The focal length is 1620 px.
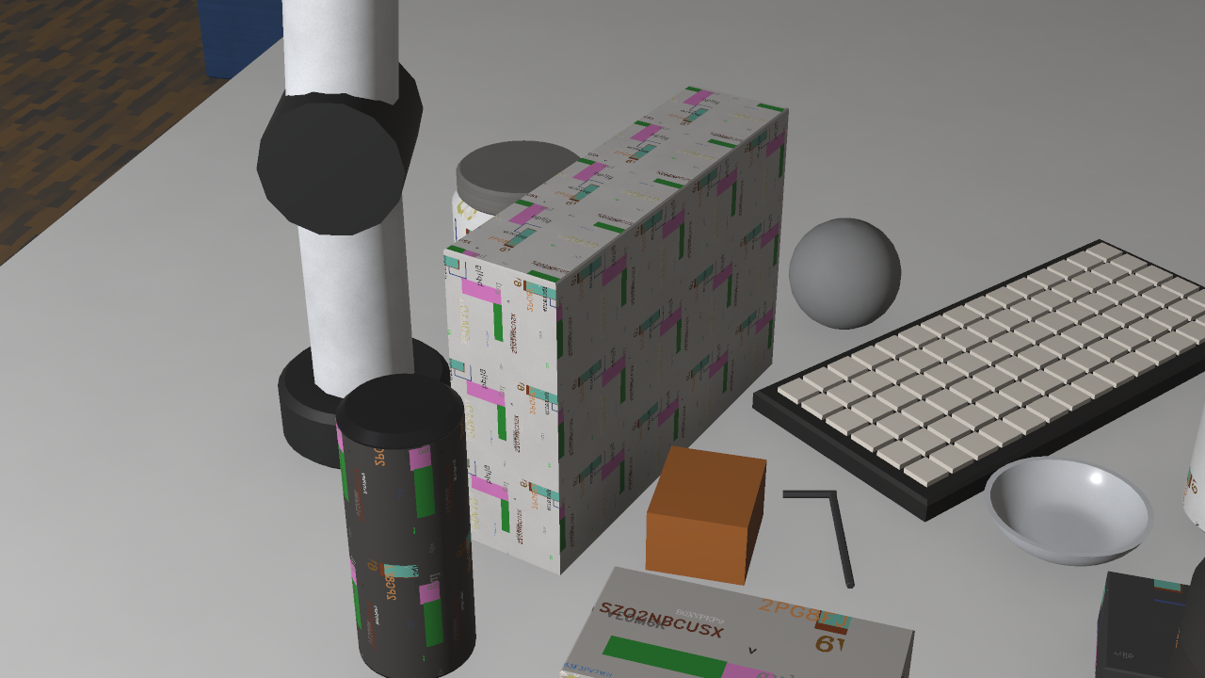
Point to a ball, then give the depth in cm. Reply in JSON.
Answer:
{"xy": [844, 273], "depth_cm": 93.8}

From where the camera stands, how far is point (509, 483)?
771mm

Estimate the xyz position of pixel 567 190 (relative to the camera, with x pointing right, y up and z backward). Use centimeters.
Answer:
(-1.7, 7.1, -77.5)

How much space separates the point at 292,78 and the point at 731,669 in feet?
1.154

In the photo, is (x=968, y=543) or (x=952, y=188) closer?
(x=968, y=543)

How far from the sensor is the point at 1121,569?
787 mm

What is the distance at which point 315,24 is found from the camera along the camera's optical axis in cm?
74.5

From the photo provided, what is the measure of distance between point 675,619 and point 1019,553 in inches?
9.34

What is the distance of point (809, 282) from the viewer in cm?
94.8

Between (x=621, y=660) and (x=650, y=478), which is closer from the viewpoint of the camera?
(x=621, y=660)

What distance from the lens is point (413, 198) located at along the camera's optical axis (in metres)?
1.132

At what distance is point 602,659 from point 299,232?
0.999 ft

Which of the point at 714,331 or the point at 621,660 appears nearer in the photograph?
the point at 621,660

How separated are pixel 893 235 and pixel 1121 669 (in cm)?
45.3

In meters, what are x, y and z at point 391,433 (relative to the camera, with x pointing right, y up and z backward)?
(-0.085, -0.038, -0.650)

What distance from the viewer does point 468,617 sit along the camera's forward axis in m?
0.716

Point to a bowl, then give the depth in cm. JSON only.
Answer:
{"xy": [1068, 510], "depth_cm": 82.0}

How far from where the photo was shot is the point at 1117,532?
2.632ft

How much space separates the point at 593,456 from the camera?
77.6 cm
